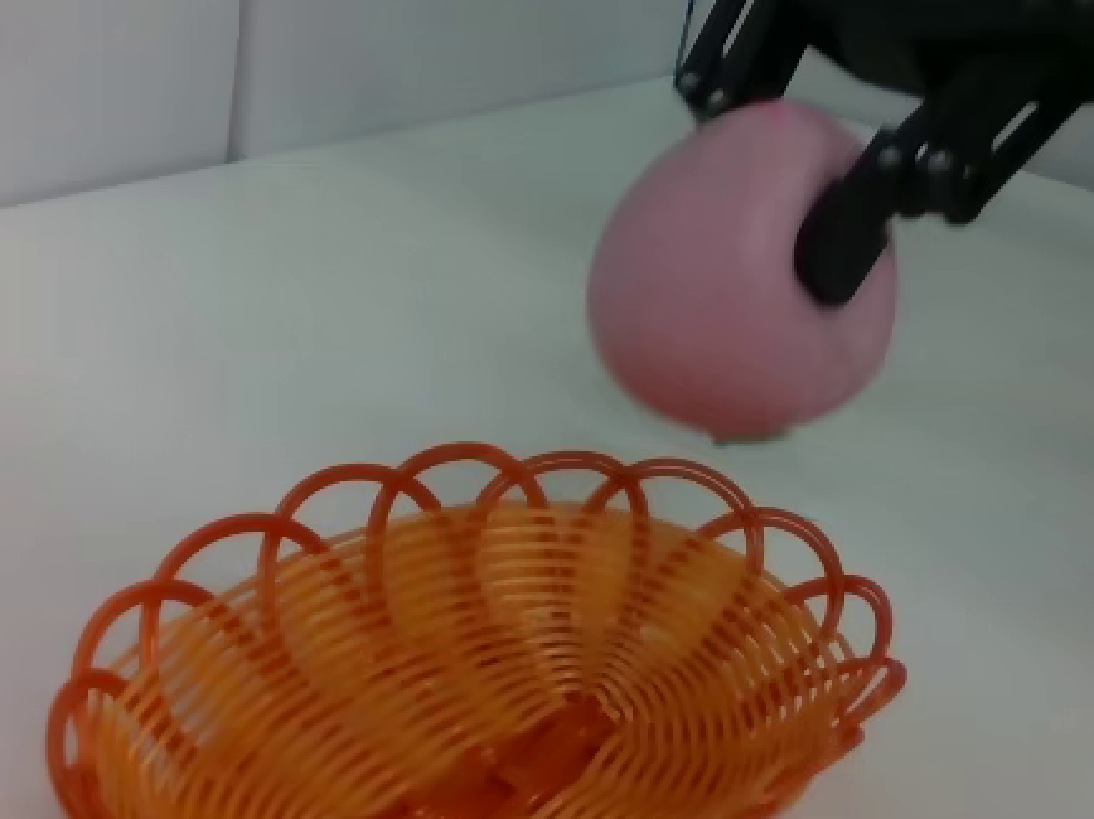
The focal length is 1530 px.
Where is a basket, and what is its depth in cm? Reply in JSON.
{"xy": [502, 709], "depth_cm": 31.7}
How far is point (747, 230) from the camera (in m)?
0.310
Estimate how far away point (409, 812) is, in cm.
28.6
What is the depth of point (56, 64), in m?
0.535
